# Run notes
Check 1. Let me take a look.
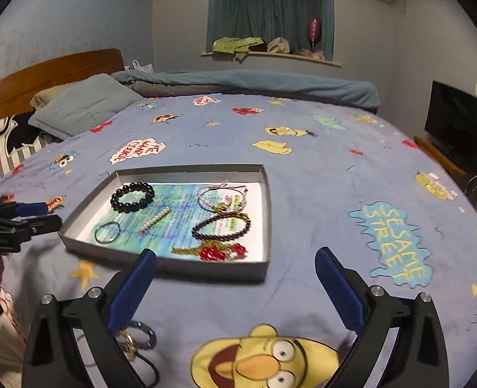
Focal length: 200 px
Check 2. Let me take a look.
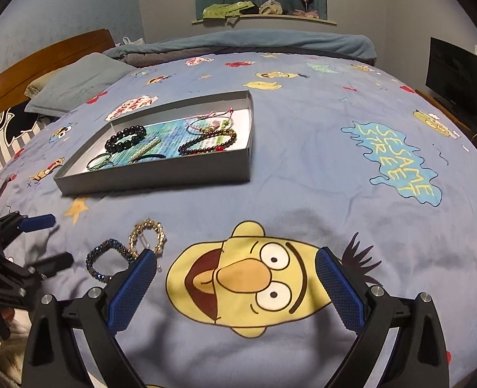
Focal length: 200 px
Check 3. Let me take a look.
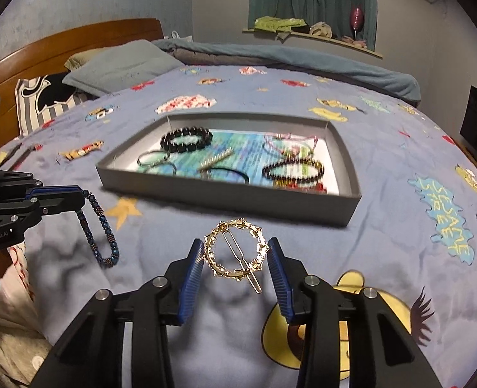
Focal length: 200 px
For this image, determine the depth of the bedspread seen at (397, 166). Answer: about 9.8 in
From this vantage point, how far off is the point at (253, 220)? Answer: about 6.8 in
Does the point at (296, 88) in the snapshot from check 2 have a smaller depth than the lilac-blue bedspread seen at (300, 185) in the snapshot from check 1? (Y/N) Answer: N
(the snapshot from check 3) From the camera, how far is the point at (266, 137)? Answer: about 11.9 in
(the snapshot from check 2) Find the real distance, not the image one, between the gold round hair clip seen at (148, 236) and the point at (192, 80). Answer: about 22.5 in
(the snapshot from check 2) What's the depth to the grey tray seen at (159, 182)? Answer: about 7.5 in
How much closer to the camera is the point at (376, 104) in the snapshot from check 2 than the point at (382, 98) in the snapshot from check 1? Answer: 57.2 in
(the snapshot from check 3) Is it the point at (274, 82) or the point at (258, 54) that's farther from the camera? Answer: the point at (258, 54)
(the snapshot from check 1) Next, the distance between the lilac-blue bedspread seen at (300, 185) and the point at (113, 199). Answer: about 13.0 in
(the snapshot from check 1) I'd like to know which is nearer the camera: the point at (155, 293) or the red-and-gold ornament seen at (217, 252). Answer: the point at (155, 293)
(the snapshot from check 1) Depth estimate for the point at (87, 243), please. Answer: about 7.2 in
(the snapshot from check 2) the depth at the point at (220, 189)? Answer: about 7.1 in
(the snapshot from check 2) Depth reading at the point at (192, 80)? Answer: about 21.9 in
